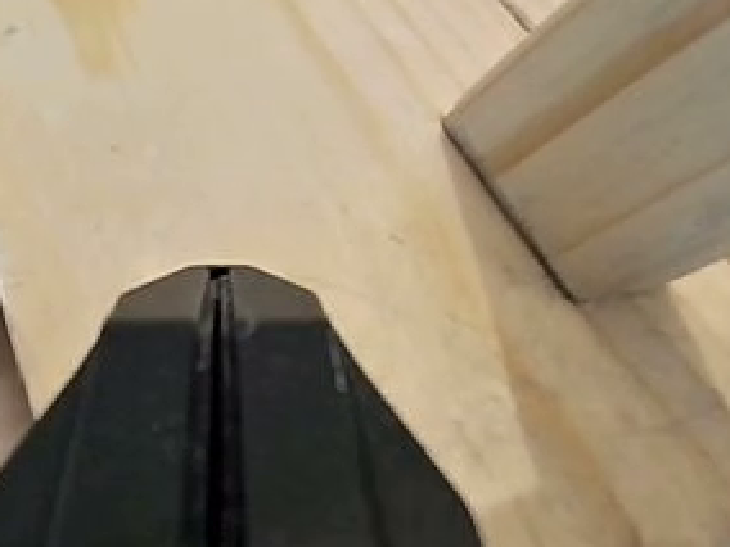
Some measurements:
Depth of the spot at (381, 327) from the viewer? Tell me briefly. The camera sees the spot at (381, 327) at a depth of 110 millimeters.
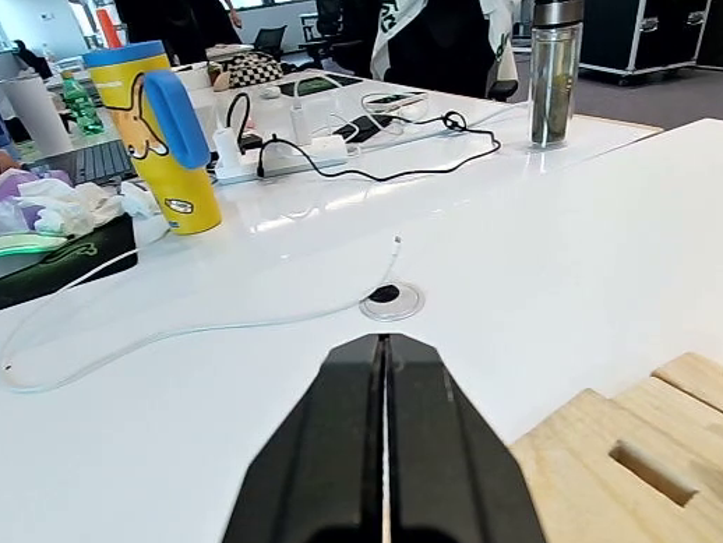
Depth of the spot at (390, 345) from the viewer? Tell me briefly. The camera sees the spot at (390, 345) at a depth of 89 millimeters.
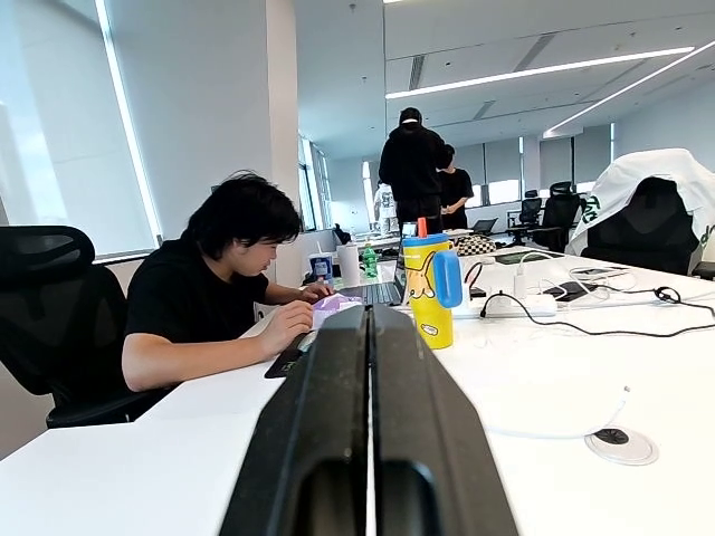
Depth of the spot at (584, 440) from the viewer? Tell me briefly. The camera sees the spot at (584, 440) at a depth of 342 millimeters.
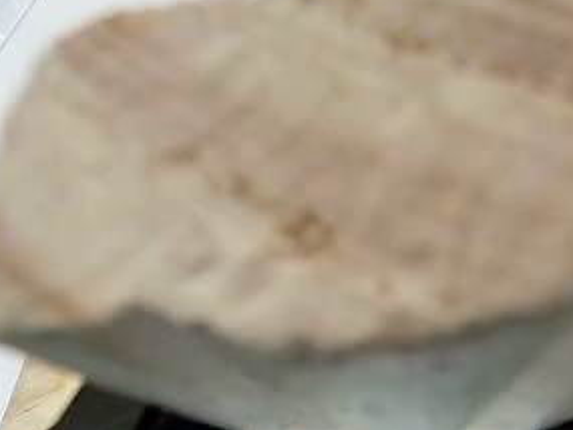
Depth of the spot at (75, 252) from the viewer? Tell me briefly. The camera sees the spot at (75, 252) at a depth of 60 millimeters.
